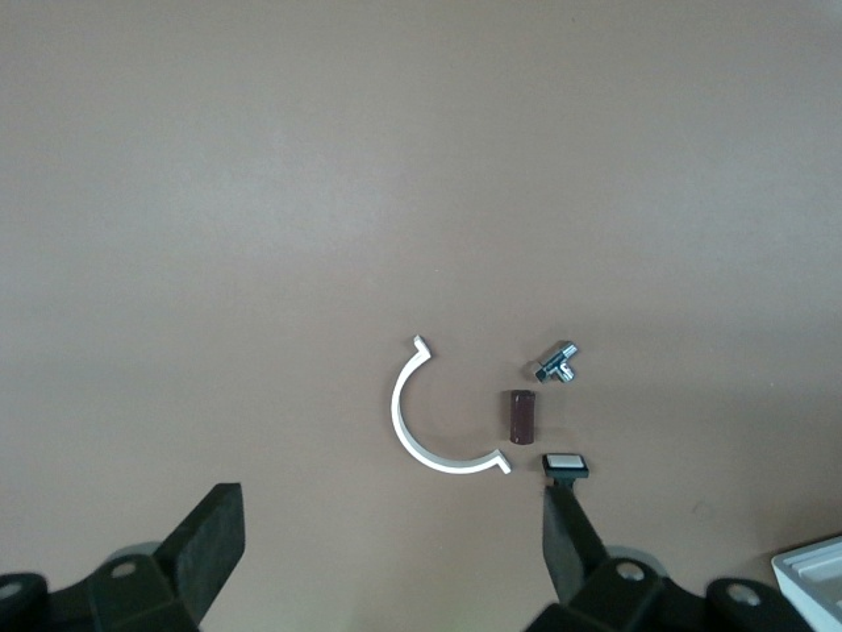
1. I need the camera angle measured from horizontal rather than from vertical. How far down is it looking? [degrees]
Approx. 82°.
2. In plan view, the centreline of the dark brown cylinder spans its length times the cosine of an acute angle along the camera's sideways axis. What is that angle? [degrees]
Approx. 89°.
